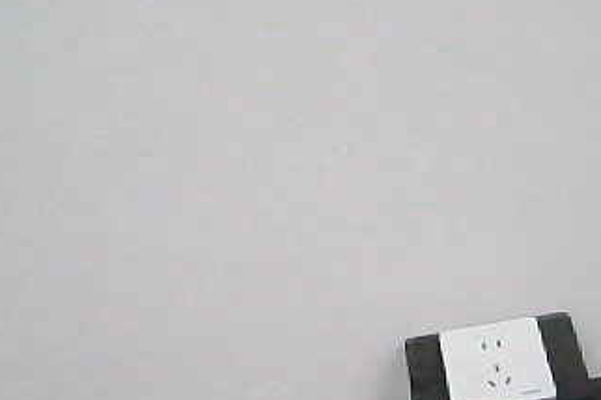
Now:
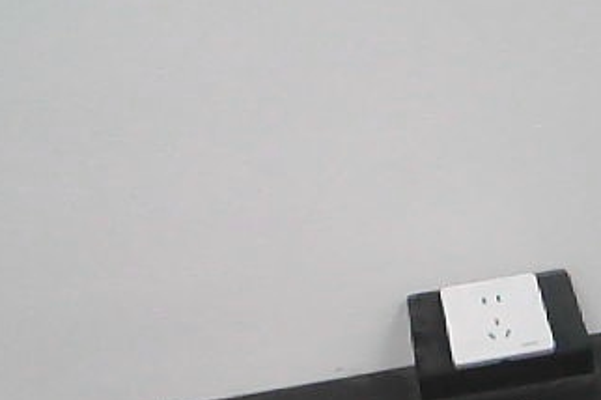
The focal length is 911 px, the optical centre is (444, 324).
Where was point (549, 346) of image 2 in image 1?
[551, 394]
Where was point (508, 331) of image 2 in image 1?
[509, 379]
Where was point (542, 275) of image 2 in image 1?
[542, 319]
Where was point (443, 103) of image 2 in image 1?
[441, 145]
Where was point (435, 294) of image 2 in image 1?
[434, 338]
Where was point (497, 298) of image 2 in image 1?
[497, 343]
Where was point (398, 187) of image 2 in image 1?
[396, 230]
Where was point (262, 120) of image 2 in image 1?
[256, 163]
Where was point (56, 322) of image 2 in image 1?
[45, 367]
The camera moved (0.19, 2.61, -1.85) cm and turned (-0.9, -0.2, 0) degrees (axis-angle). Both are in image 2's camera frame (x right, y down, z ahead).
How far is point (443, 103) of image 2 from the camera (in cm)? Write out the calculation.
Same point in image 1: (441, 145)
Lens distortion: small
Corrected for the turn = (441, 145) rotated by (0.9, 0.2, 0) degrees = (444, 130)
Shift in y = 130 - 103 = 27 px
Pixels from centre = 130 - 324 = -194 px
Depth = (focal length * move down - pixels from centre * move ahead) / shift = (911 * 2.61 - (-194) * (-1.85)) / 27 = (2377.71 - 358.9) / 27 = 2018.81 / 27 = 74.8 cm
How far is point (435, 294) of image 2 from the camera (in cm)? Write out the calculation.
Same point in image 1: (434, 338)
Lens distortion: small
Corrected for the turn = (434, 338) rotated by (0.9, 0.2, 0) degrees = (437, 324)
Shift in y = 324 - 294 = 30 px
Pixels from centre = 324 - 324 = 0 px
Depth = (focal length * move down - pixels from centre * move ahead) / shift = (911 * 2.61 - 0 * (-1.85)) / 30 = (2377.71 - 0) / 30 = 2377.71 / 30 = 79.3 cm
